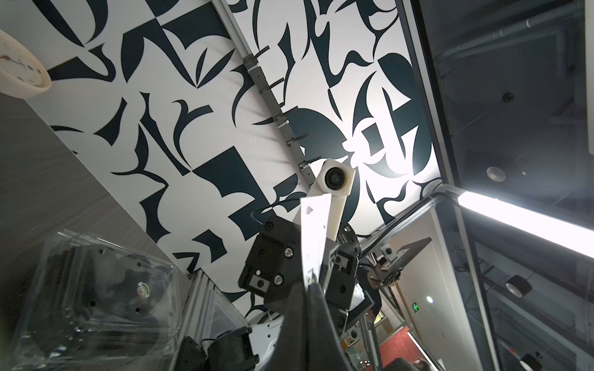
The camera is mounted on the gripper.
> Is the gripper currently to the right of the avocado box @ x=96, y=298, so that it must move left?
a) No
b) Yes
b
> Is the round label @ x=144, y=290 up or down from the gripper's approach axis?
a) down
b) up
a
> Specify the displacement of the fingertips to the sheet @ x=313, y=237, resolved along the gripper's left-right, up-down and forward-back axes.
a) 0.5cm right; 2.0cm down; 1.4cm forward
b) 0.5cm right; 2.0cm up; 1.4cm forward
b
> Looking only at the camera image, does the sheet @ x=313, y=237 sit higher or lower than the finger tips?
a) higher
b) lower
a
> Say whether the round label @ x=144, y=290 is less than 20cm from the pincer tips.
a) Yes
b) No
b
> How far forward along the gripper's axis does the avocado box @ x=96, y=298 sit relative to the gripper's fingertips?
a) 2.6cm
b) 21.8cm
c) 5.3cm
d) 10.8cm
d
